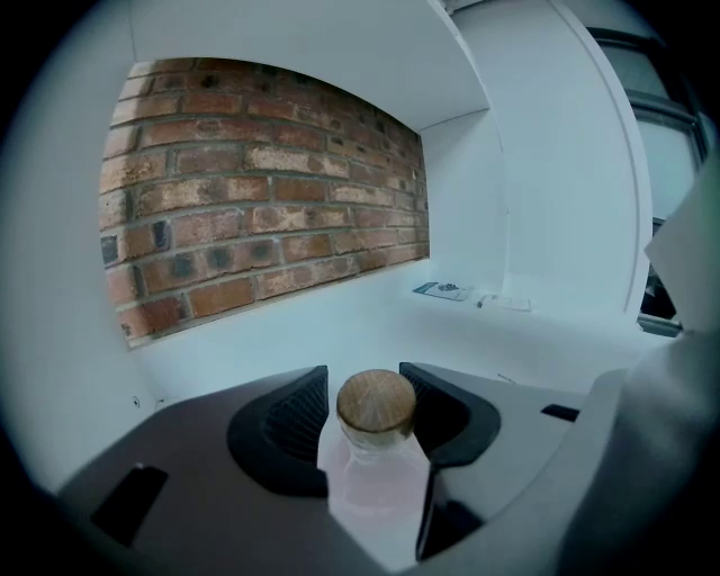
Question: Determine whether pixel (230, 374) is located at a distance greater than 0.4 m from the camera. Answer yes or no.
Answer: No

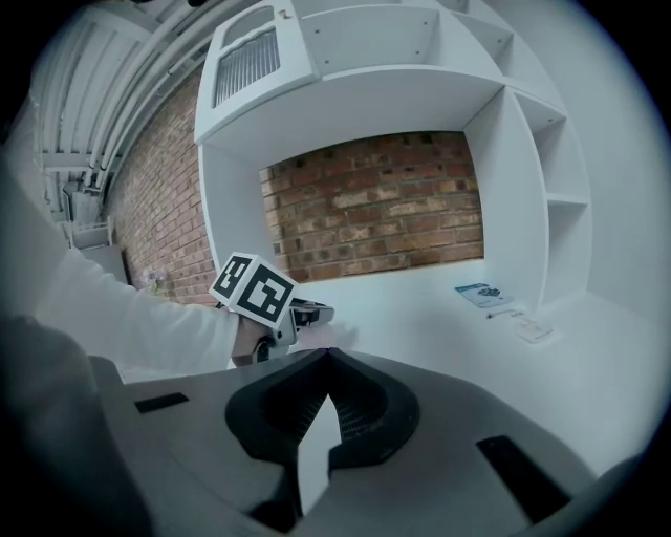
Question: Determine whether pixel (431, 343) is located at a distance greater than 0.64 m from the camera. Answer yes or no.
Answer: No

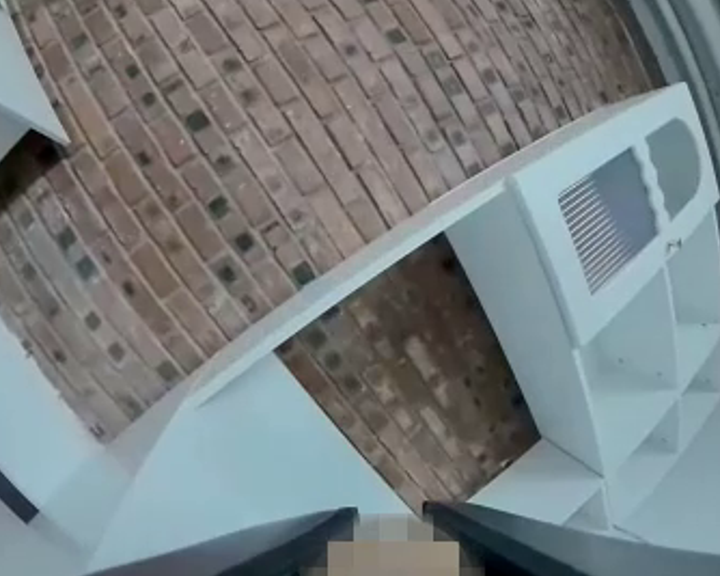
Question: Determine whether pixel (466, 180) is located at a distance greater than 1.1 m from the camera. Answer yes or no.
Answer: No

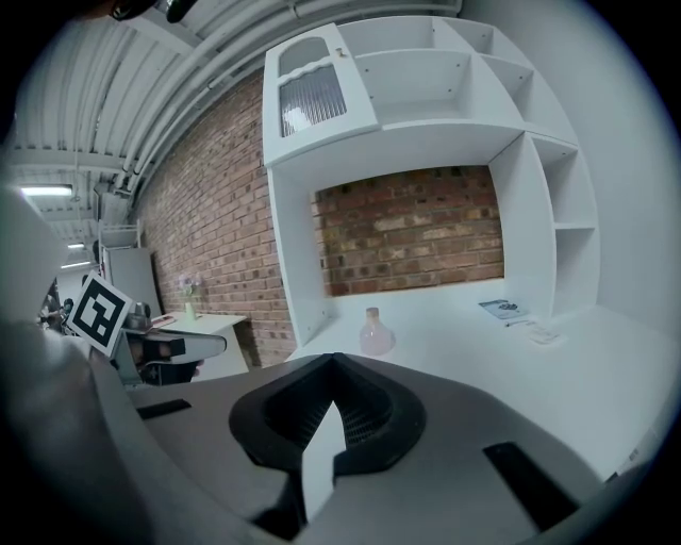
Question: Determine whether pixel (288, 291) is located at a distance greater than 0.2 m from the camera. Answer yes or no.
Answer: Yes

